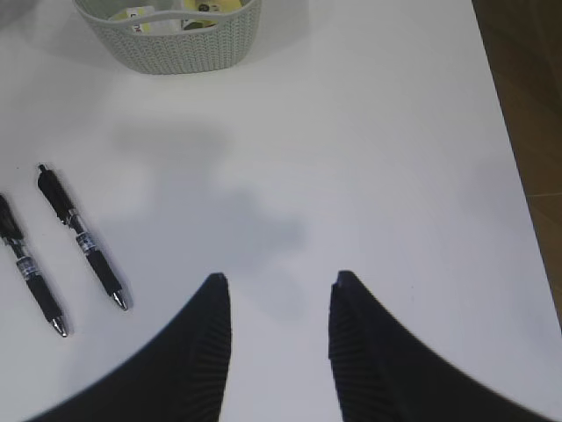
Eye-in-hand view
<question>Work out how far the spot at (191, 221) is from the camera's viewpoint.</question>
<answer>roughly 37.3 cm</answer>
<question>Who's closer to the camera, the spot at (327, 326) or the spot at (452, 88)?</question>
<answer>the spot at (327, 326)</answer>
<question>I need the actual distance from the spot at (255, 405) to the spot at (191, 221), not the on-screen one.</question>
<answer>roughly 15.6 cm</answer>
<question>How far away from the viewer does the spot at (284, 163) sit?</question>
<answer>roughly 39.3 cm</answer>
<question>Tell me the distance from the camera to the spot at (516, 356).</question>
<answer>roughly 35.3 cm</answer>
